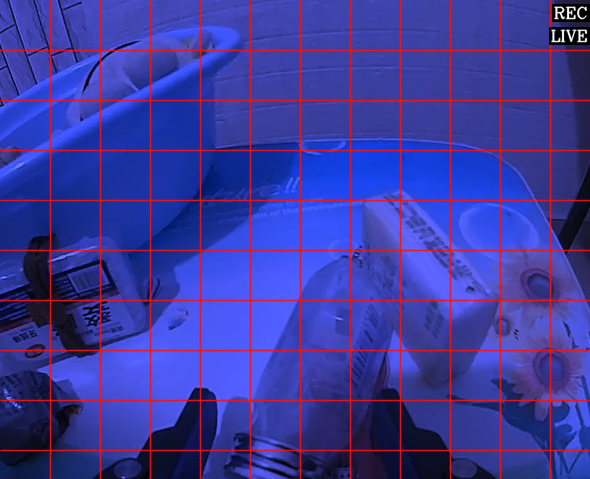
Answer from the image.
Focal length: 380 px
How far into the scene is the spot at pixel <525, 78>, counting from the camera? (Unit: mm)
617 mm
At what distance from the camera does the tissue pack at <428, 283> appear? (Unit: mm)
110 mm
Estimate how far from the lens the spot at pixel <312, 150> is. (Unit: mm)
272 mm
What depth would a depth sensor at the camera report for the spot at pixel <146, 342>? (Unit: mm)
162 mm
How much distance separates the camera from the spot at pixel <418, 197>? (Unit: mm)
218 mm
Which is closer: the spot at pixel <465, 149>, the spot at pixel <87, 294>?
the spot at pixel <87, 294>
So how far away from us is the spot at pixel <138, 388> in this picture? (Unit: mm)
143 mm
